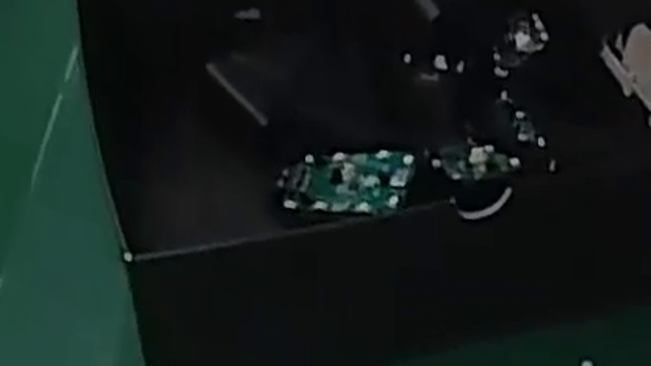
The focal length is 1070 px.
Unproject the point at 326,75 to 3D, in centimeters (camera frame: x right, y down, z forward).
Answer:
(0.0, -5.0, 49.3)

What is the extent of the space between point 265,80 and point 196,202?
0.217ft

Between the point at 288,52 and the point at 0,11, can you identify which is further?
the point at 0,11

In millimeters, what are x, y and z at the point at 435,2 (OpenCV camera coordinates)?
(53, -86, 506)

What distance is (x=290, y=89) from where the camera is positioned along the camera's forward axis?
0.488 meters

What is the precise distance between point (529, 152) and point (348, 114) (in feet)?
0.278

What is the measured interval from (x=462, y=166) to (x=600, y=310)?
0.084 m

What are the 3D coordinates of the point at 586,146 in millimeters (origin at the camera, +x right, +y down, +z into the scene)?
(114, -16, 462)

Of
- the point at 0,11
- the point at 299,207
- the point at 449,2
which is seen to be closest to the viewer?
the point at 299,207

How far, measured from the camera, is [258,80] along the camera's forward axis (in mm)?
486

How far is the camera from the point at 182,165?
0.470 metres

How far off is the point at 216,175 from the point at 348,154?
5.9 centimetres

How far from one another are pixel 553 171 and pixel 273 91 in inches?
5.14

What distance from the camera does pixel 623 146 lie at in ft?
1.504

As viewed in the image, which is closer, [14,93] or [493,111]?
[493,111]

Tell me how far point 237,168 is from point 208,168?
0.013 metres

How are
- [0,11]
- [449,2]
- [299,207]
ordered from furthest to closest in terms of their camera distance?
[0,11] > [449,2] > [299,207]

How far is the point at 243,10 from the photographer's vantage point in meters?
0.498

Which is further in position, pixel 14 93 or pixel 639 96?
pixel 14 93

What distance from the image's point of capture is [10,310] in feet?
1.435

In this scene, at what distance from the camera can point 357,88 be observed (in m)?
0.493

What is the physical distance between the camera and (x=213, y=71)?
18.91 inches

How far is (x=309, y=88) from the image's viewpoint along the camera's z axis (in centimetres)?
49.0
